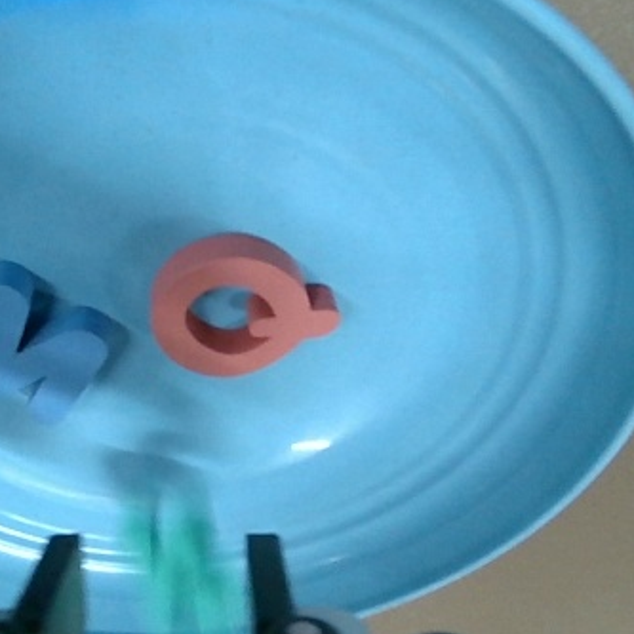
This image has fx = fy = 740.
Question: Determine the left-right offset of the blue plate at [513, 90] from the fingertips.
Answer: 5.8 cm to the right

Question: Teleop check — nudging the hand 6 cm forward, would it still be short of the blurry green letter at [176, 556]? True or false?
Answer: False

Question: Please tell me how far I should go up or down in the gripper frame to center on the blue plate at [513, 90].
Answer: 9.8 cm up

